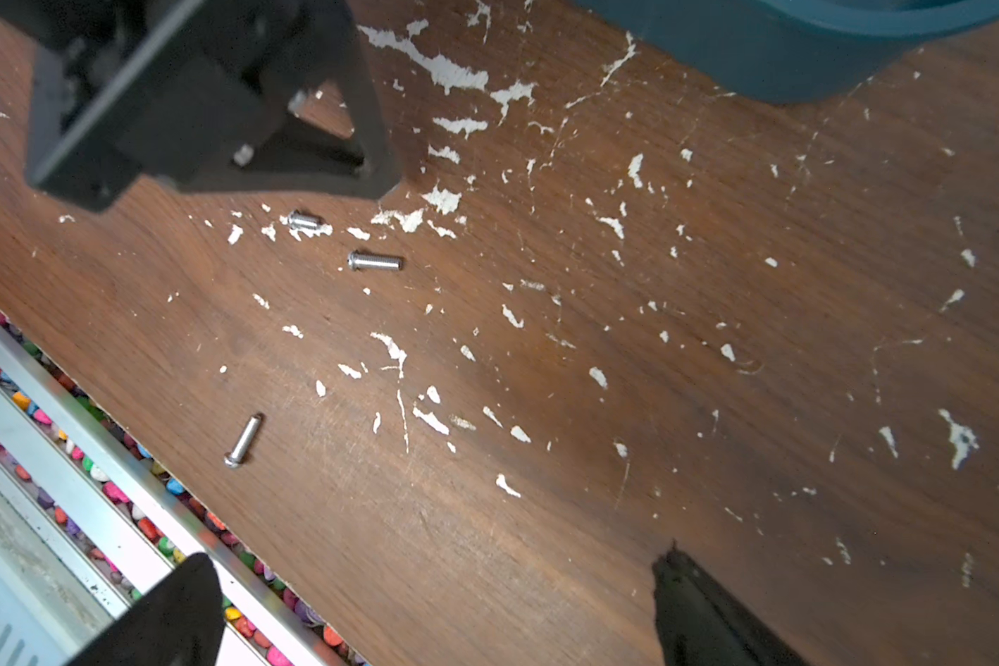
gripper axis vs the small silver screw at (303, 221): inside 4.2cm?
no
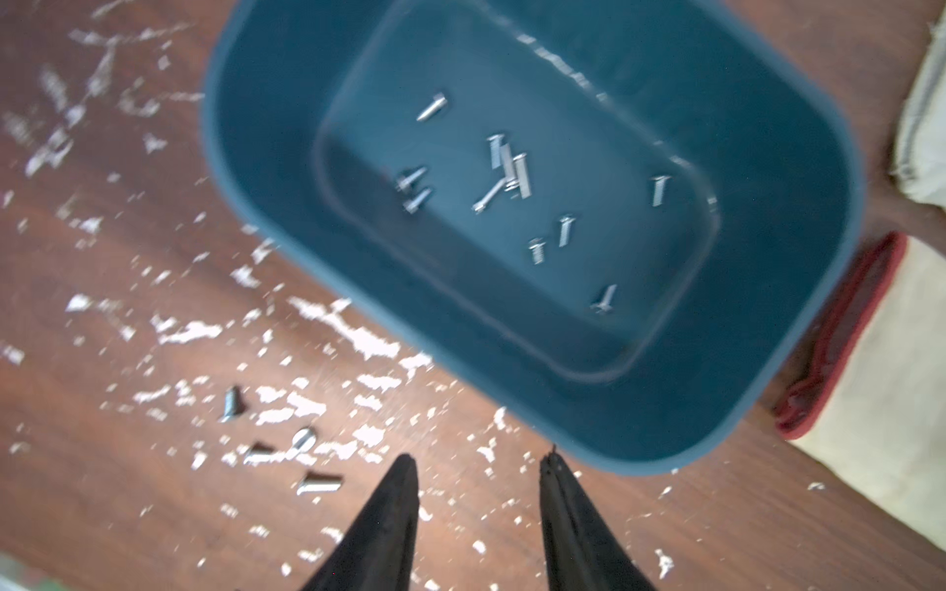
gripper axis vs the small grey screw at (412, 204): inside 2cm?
no
